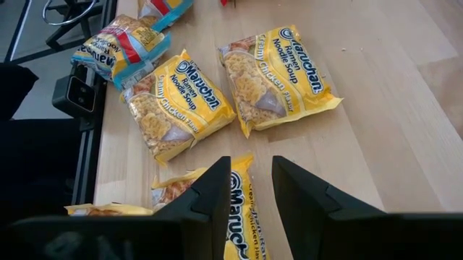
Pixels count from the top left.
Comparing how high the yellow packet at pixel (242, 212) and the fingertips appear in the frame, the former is lower.
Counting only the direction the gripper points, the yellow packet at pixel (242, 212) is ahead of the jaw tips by 8.4 cm.
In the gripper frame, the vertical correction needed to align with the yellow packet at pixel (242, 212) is 9.4 cm down.
